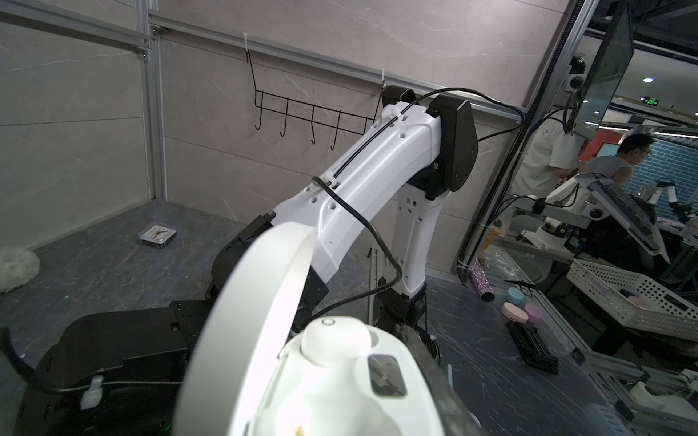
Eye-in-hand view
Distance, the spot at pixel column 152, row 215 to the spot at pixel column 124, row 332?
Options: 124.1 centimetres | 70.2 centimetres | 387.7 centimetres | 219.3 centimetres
70.2 centimetres
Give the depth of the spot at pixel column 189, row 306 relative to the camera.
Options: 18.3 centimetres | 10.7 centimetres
18.3 centimetres
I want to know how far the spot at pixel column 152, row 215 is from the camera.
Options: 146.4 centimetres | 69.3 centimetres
69.3 centimetres
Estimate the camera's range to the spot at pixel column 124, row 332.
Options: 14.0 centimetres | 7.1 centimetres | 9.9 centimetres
14.0 centimetres
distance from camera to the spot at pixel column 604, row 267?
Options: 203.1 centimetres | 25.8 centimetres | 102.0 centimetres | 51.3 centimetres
102.0 centimetres
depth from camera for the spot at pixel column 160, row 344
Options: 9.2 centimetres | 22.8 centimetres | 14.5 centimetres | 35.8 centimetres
14.5 centimetres
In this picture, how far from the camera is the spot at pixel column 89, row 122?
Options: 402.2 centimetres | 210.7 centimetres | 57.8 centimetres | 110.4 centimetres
57.8 centimetres
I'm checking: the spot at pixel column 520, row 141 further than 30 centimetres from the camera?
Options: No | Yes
Yes
